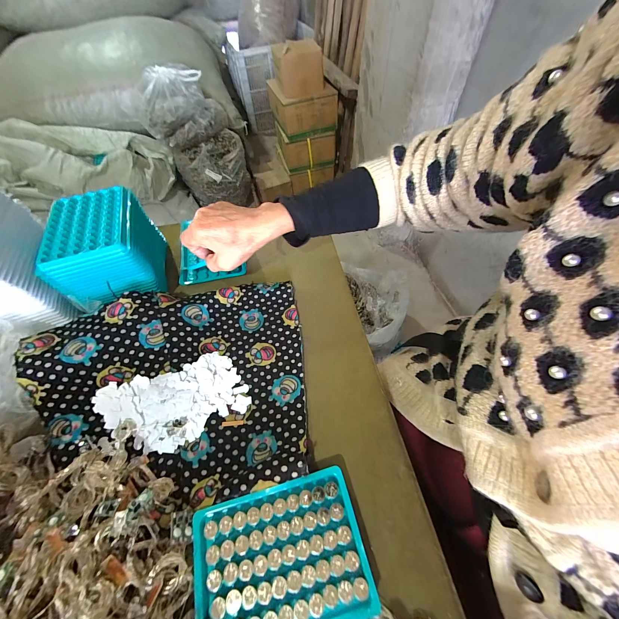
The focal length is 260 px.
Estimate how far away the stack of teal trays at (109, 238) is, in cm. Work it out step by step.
Edges: (39, 248), (167, 248)
Physical span ~ 16.8 cm
Span in pixels = 167 - 39 = 128 px
Distance from the camera = focal length * physical span / span in pixels = 260 * 16.8 / 128 = 34.1 cm
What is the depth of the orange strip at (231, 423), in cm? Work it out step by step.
Edges: (221, 424), (244, 423)
Physical span ~ 2.4 cm
Span in pixels = sqrt((244 - 221)**2 + (424 - 423)**2) = 23 px
Distance from the camera = focal length * physical span / span in pixels = 260 * 2.4 / 23 = 27.1 cm
